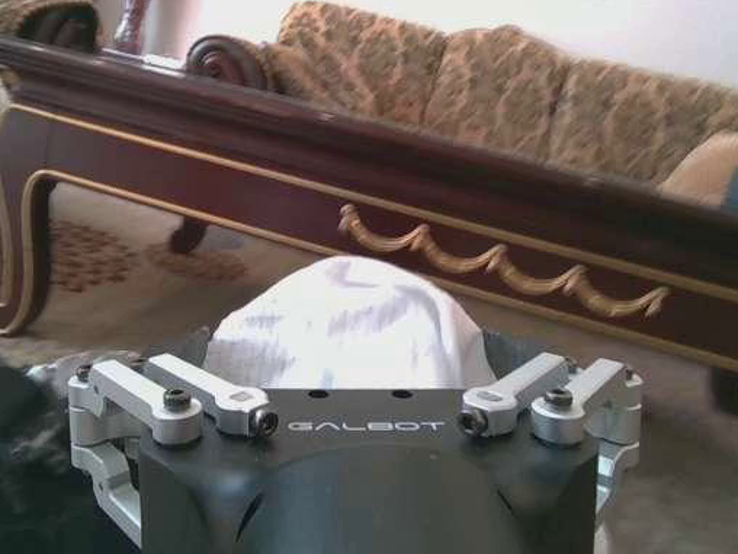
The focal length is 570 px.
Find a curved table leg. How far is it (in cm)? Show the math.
Pixel: (21, 135)
Opposite edges: (18, 332), (23, 114)
Span in pixels = sqrt((23 - 18)**2 + (332 - 114)**2) = 218 px
Actual span ~ 38.2 cm
Distance = focal length * actual span / span in pixels = 570 * 38.2 / 218 = 99.9 cm
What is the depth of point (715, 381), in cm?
144.1
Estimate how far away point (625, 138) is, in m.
2.31
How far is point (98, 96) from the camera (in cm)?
88.3
